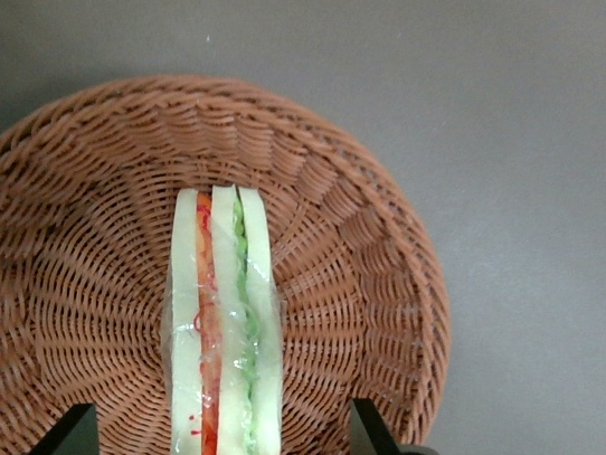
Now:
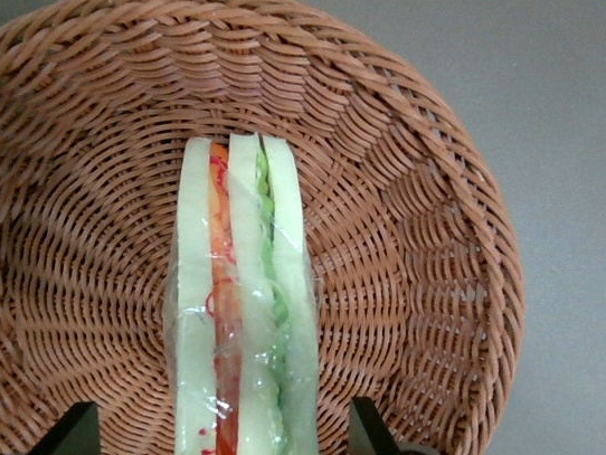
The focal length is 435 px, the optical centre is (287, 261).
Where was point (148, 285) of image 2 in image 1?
[147, 308]
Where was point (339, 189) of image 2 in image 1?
[303, 226]
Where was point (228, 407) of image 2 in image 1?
[211, 399]
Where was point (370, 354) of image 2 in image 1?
[334, 362]
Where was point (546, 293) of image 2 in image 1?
[481, 308]
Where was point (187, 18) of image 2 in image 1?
[177, 103]
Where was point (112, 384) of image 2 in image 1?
[117, 391]
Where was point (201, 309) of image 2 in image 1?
[190, 326]
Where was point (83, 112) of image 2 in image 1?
[94, 168]
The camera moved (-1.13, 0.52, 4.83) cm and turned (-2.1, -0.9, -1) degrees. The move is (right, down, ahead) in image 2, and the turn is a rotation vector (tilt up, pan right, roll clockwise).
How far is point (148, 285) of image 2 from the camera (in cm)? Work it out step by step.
Match in image 1: (147, 308)
Lens distortion: small
Without the rotation = (147, 308) rotated by (2.1, 0.9, 1) degrees = (154, 289)
Shift in x = 154 − 148 = 6 px, too small to triangulate
Depth by eye ≈ 22.9 cm
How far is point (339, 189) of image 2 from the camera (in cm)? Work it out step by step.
Match in image 1: (303, 226)
Lens distortion: small
Without the rotation = (303, 226) rotated by (2.1, 0.9, 1) degrees = (311, 210)
Shift in x = 311 − 339 = -28 px
Pixels from centre = 311 − 287 = 24 px
Depth = (focal length × move right − pixels from centre × move ahead) / shift = (435 × (-1.13) − 24 × 4.83) / (-28) = (-491.55 − 115.92) / (-28) = -607.47 / (-28) = 21.7 cm
